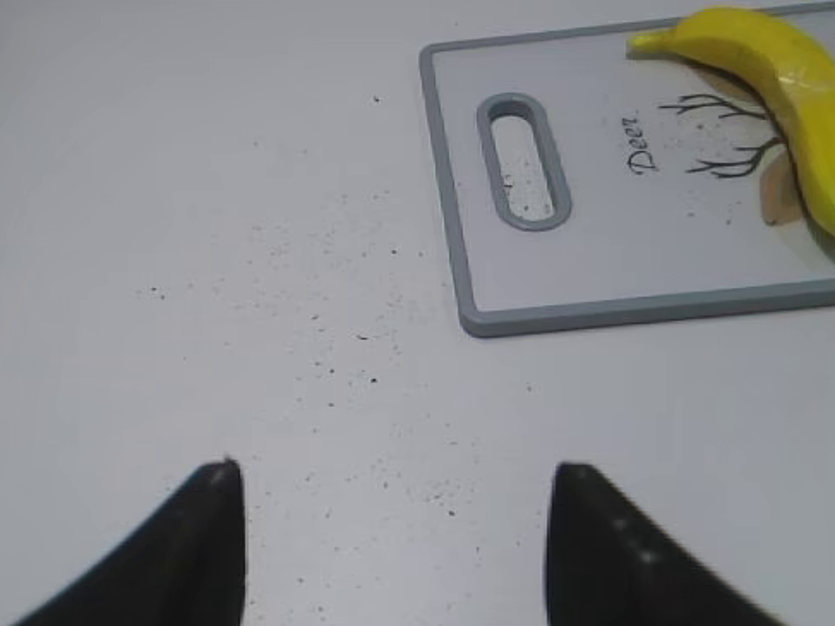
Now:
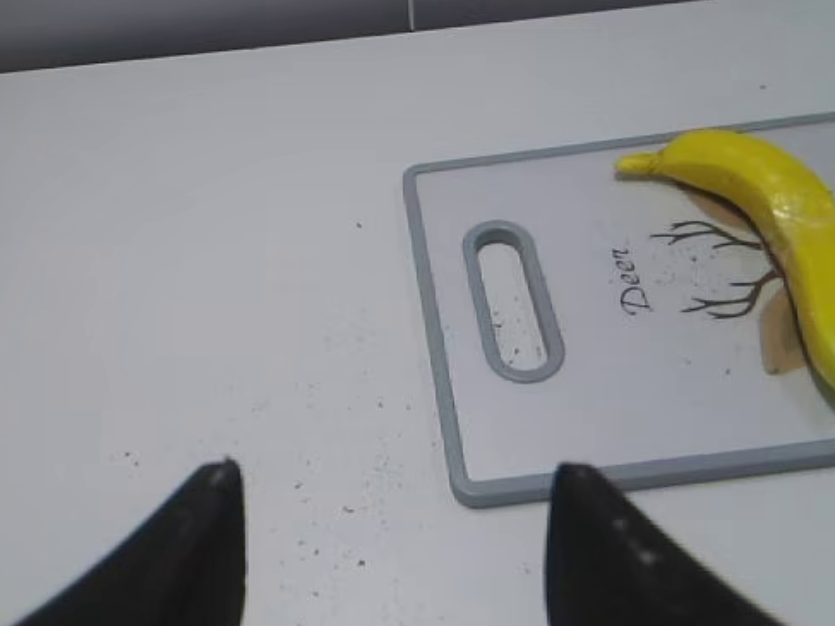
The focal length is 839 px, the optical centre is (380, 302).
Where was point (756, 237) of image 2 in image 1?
[762, 108]
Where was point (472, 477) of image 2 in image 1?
[481, 309]
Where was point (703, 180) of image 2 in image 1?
[713, 56]
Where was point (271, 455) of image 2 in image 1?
[289, 292]
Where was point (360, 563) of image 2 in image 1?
[373, 380]
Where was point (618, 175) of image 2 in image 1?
[630, 54]
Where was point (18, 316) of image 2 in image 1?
[45, 172]
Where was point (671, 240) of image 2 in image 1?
[679, 111]
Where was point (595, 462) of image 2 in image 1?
[599, 298]
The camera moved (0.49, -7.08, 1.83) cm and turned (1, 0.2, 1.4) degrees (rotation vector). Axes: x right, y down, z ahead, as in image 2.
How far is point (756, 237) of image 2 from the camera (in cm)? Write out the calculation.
Same point in image 1: (762, 108)
Lens distortion: small
With the camera's turn undone = (762, 108) rotated by (-1, -0.2, -1.4) degrees = (752, 114)
Disparity in y = 114 - 237 = -123 px
Pixels from centre = 114 - 302 = -188 px
Depth = (focal length × move down - pixels from centre × move ahead) / disparity = (839 × (-7.08) - (-188) × 1.83) / (-123) = (-5940.12 - (-344.04)) / (-123) = -5596.08 / (-123) = 45.5 cm
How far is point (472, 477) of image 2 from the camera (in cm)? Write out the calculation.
Same point in image 1: (481, 309)
Lens distortion: small
With the camera's turn undone = (481, 309) rotated by (-1, -0.2, -1.4) degrees = (478, 321)
Disparity in y = 321 - 477 = -156 px
Pixels from centre = 321 - 302 = 19 px
Depth = (focal length × move down - pixels from centre × move ahead) / disparity = (839 × (-7.08) - 19 × 1.83) / (-156) = (-5940.12 - 34.77) / (-156) = -5974.89 / (-156) = 38.3 cm
